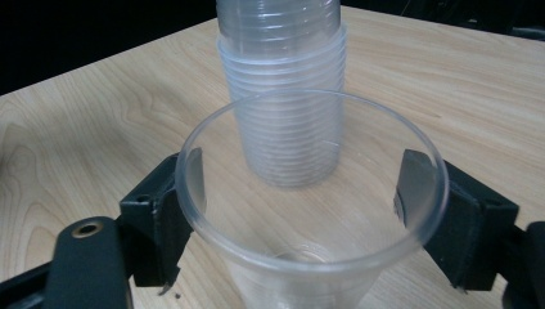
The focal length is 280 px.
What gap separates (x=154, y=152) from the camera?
235 millimetres

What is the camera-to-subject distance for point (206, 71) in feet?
1.113

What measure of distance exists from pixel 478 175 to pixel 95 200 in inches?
10.43

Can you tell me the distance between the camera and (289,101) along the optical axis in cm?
14.2

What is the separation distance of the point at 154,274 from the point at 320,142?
11.7cm

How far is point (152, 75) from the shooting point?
1.141 ft

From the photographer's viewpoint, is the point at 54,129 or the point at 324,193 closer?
the point at 324,193

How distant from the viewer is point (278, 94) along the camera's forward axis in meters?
0.139

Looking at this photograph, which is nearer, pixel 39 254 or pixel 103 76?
pixel 39 254

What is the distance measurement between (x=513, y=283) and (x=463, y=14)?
2.011 m

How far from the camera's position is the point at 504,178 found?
17.8 cm

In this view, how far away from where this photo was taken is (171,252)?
0.246 feet

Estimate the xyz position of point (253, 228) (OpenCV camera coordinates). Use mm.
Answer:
(-11, 45, 171)

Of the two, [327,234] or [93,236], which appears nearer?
[93,236]

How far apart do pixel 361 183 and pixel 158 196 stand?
5.77 inches

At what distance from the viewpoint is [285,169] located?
0.571 ft

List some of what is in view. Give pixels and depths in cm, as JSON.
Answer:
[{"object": "cup", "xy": [311, 213], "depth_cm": 17.4}]

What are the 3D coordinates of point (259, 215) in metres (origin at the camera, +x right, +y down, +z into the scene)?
(-0.008, 0.039, 0.177)
